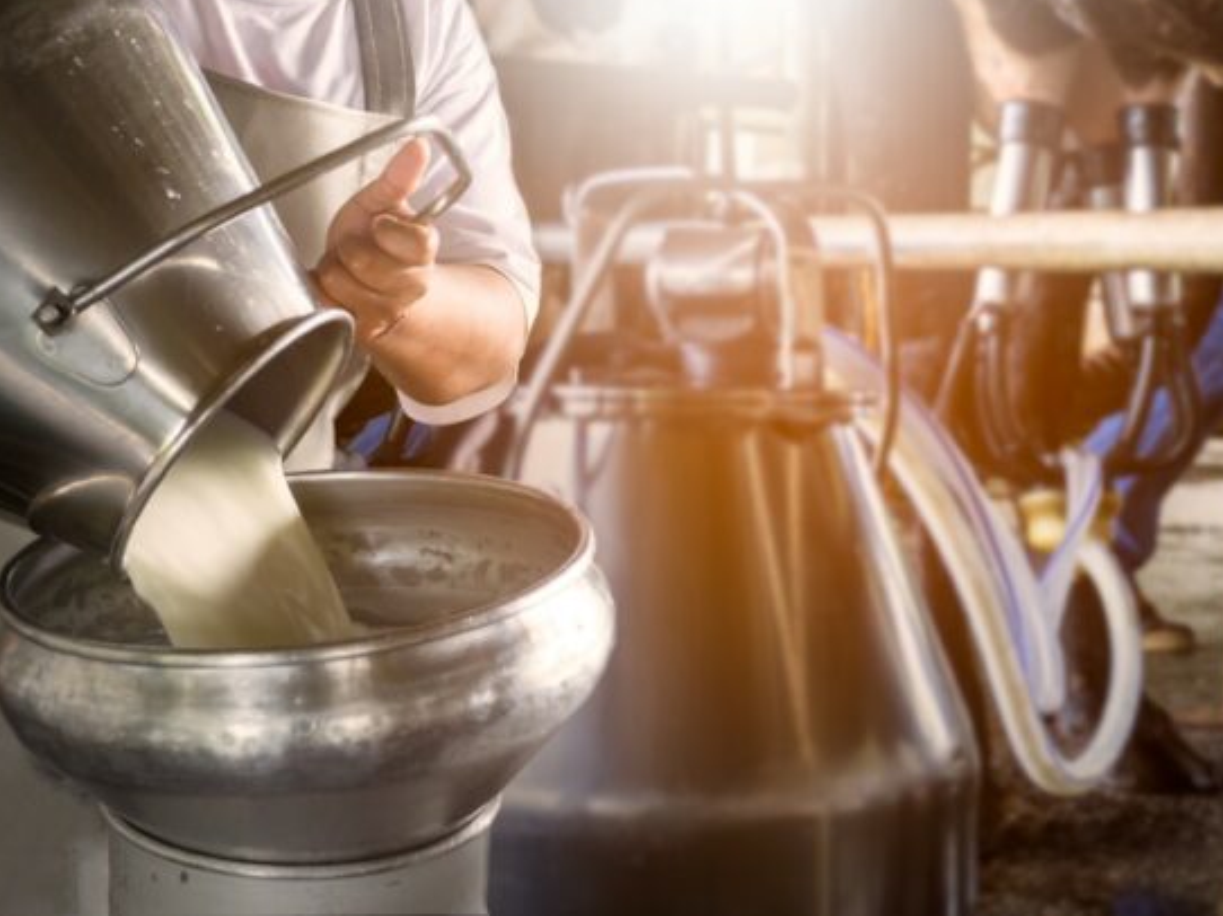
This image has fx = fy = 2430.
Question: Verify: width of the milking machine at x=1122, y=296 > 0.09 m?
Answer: Yes.

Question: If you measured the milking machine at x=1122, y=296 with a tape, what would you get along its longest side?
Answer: Approx. 0.34 m.

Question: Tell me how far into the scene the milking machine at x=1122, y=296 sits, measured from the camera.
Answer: Approx. 2.24 m.

